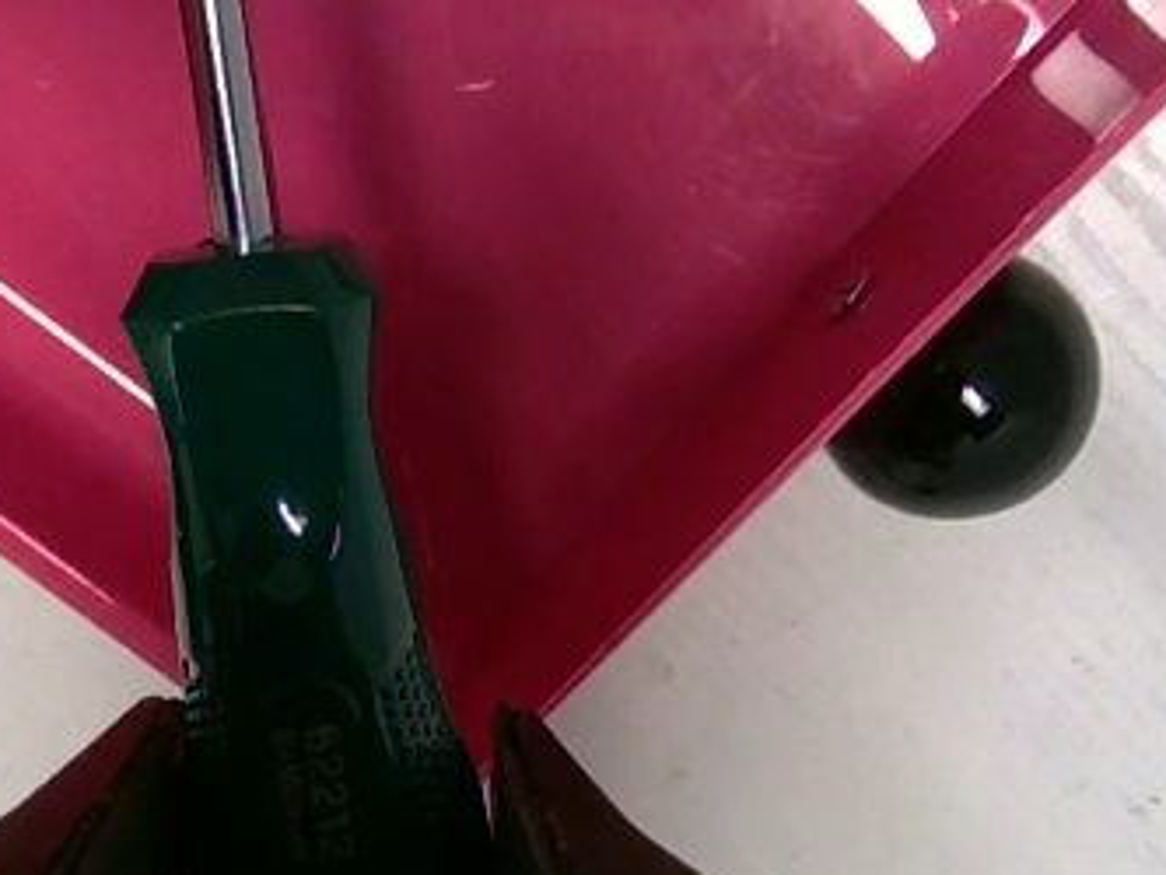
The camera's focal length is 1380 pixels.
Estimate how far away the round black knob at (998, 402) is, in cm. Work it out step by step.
Actual size ≈ 3.0 cm
Endpoints: (896, 505), (1084, 317)
Apparent size = √((1084 − 896)² + (505 − 317)²) = 266 px
Depth = focal length × actual size / apparent size = 1380 × 3.0 / 266 = 15.6 cm
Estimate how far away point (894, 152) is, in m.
0.16
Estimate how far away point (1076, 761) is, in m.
0.19
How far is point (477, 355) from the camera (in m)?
0.18
